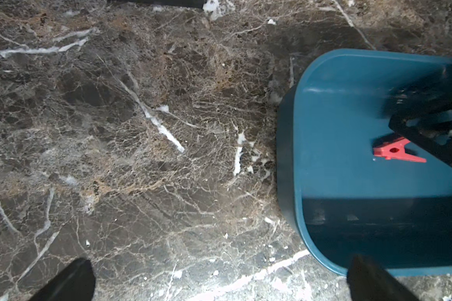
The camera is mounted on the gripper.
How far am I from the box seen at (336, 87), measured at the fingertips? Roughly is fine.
23 cm
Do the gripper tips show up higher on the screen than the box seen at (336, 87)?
no
